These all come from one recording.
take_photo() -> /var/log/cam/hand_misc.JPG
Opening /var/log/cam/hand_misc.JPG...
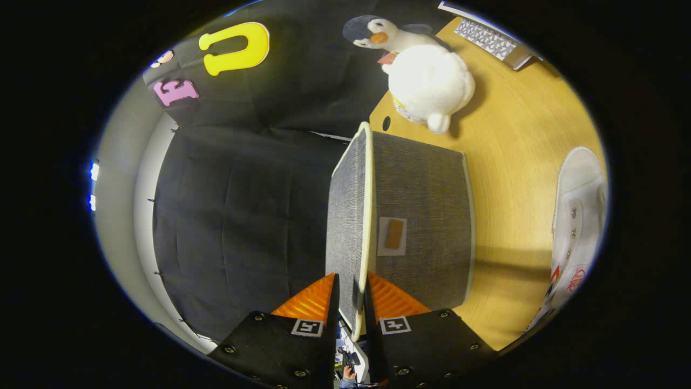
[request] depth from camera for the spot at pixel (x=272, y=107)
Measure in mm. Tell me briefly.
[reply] Approximately 708 mm.
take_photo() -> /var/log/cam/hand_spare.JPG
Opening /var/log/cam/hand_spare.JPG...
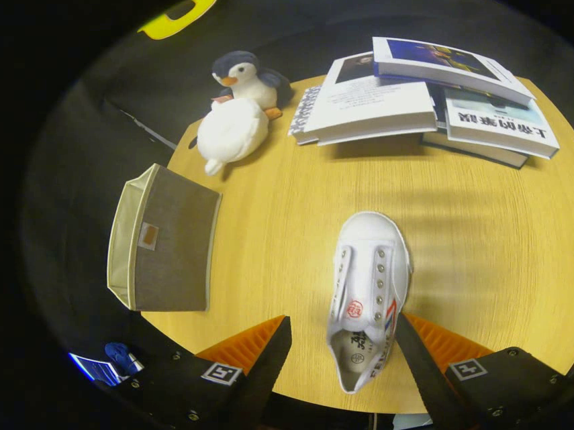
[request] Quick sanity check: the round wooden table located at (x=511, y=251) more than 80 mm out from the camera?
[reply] Yep.
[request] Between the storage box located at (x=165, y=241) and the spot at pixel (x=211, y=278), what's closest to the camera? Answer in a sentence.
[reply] The storage box located at (x=165, y=241) is closer to the camera.
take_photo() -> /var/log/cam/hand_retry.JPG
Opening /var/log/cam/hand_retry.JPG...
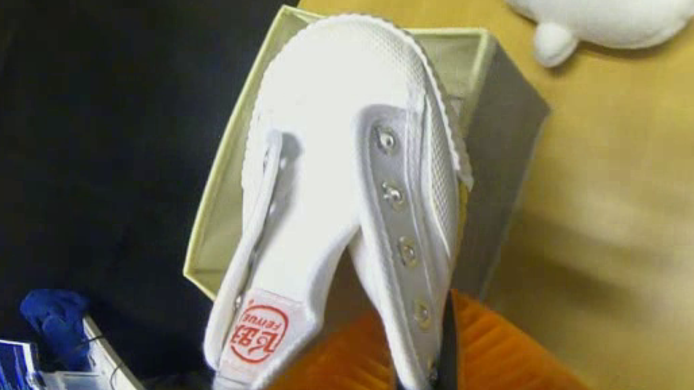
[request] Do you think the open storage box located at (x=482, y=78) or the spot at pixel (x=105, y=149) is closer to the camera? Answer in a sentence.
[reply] Pretty sure it's the open storage box located at (x=482, y=78).
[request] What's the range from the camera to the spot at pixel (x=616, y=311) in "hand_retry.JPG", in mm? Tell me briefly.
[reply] About 309 mm from the camera.
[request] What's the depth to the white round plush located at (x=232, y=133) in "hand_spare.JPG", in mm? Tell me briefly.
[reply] Looks like 381 mm.
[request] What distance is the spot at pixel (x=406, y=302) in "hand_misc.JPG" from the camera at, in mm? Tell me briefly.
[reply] Roughly 89 mm from the viewpoint.
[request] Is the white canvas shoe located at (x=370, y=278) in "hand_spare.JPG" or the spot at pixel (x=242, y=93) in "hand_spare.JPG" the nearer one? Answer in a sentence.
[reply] It's the white canvas shoe located at (x=370, y=278) in "hand_spare.JPG".
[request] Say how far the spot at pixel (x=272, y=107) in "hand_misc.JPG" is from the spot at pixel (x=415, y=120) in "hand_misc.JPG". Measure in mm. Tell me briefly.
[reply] Close to 764 mm.
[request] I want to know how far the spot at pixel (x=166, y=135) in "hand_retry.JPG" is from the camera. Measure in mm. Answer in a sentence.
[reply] The depth is 945 mm.
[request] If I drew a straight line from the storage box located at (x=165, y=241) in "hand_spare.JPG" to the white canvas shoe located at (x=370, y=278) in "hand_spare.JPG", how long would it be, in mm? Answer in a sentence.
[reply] It comes to 319 mm.
